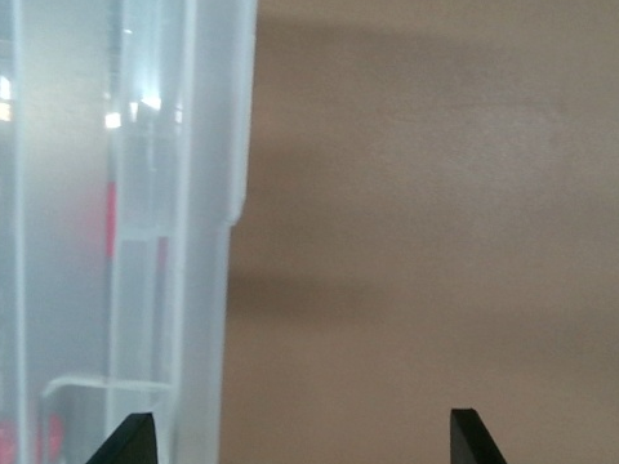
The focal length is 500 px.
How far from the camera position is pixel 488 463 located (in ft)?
0.374

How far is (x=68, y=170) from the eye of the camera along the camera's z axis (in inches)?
10.94

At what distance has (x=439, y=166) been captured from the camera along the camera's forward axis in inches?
12.11

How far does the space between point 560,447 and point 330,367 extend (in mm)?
170

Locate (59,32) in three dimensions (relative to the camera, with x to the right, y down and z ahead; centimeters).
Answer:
(-13.1, -10.5, 27.0)

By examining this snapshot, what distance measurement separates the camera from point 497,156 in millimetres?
305

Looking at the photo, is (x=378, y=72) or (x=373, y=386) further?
(x=373, y=386)

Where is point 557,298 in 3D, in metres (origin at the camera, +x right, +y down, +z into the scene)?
(0.163, 0.044, 0.317)

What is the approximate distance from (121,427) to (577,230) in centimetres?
28.6

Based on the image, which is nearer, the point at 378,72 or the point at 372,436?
the point at 378,72

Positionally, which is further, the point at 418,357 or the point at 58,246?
the point at 418,357

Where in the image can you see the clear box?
[76,184]

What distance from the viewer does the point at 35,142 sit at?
0.278 metres

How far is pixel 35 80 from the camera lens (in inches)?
10.79

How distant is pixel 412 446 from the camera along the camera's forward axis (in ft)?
1.101

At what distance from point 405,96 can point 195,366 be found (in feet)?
0.677

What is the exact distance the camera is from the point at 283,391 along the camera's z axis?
0.333 metres

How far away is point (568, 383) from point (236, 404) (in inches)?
8.81
